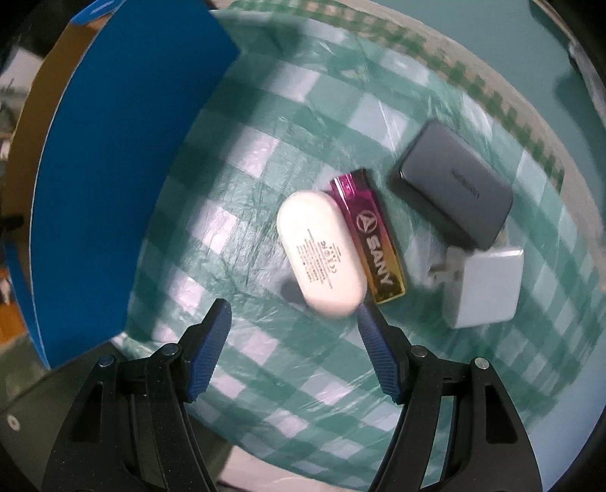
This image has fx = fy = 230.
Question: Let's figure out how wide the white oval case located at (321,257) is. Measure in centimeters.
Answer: about 3.5 cm

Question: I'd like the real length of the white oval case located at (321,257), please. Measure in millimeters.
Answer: about 72 mm

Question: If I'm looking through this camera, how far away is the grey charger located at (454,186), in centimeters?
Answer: about 9.0 cm

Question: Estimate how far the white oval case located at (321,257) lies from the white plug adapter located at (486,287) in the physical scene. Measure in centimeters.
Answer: about 10.1 cm

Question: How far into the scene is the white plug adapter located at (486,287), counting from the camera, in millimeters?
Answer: about 100 mm

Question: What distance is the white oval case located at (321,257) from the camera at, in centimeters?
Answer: about 12.1 cm

